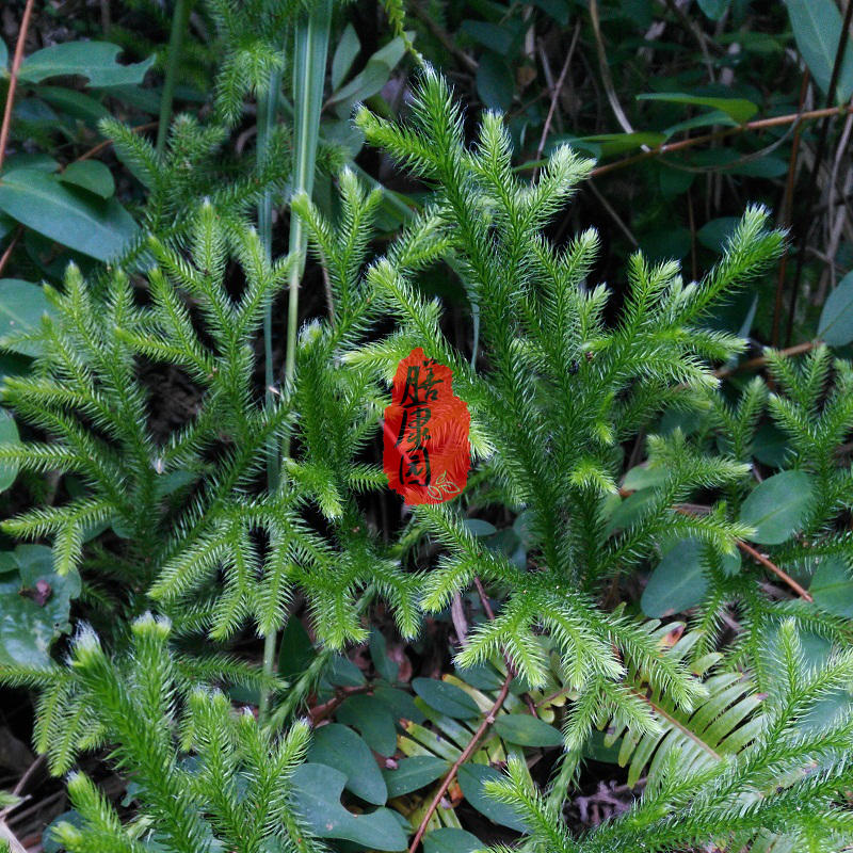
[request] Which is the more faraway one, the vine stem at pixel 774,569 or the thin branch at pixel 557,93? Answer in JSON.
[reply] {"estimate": "thin branch"}
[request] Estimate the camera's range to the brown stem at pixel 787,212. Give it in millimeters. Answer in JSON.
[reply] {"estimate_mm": 600}
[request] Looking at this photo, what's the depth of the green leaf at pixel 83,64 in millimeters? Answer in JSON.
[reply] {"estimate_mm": 554}
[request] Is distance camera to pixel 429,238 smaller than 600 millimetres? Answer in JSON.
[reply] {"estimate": true}
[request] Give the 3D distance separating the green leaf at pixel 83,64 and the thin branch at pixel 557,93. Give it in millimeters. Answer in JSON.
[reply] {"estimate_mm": 248}
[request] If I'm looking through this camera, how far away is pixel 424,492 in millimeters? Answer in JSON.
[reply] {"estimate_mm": 483}
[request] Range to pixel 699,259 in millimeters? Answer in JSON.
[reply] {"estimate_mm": 637}
